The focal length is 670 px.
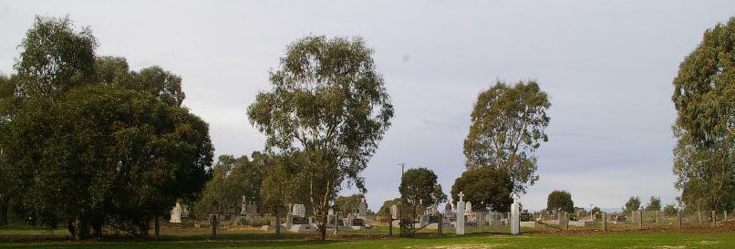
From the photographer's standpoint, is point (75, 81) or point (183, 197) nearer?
point (75, 81)

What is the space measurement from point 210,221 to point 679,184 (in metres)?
37.0

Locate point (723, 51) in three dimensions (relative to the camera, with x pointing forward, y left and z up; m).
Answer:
(30.31, -16.18, 3.32)

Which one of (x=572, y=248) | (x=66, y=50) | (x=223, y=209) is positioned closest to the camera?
(x=572, y=248)

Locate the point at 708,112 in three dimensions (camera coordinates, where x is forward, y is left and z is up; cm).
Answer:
(3030, -1547, 54)

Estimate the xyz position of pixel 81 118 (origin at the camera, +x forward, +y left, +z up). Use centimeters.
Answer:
(2520, 1064, 24)

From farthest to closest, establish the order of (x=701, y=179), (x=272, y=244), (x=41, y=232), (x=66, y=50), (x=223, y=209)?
(x=223, y=209) > (x=701, y=179) > (x=41, y=232) > (x=66, y=50) > (x=272, y=244)

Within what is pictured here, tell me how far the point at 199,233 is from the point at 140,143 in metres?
9.20

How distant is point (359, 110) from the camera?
99.2 ft

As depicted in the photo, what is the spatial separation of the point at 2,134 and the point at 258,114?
1007cm

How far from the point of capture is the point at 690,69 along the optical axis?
32116mm

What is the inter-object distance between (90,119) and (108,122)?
777mm

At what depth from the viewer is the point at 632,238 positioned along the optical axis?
24.0m

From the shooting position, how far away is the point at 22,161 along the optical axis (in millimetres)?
24568

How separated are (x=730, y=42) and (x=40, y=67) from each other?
30.4 metres

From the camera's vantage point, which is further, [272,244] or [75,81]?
[75,81]

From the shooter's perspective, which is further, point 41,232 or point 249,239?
point 41,232

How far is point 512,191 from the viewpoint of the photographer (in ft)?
188

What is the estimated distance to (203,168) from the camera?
35.9m

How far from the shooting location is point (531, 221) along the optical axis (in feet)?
140

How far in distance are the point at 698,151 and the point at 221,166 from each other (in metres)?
48.6

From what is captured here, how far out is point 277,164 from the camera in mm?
30872

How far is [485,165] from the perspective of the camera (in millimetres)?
56834
